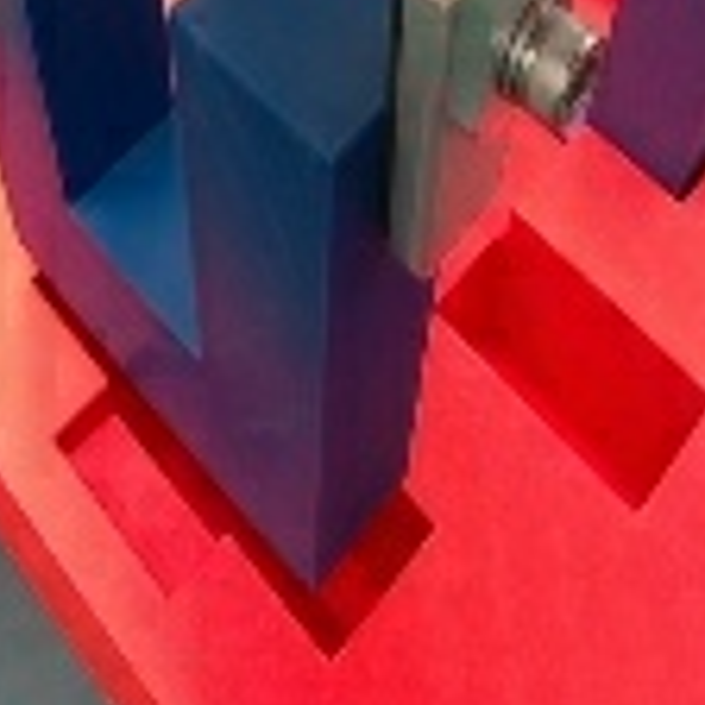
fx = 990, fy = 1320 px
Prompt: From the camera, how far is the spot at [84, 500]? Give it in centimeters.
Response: Roughly 21.5cm.

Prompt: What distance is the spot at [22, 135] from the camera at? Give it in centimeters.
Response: Looks like 21.2cm.

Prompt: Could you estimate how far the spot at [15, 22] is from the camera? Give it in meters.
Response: Around 0.185m.

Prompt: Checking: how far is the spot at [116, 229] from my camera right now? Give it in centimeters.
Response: 21.2cm or so.

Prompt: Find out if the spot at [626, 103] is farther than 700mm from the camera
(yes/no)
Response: No

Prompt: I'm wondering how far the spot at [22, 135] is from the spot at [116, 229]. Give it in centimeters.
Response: They're about 2.6cm apart.

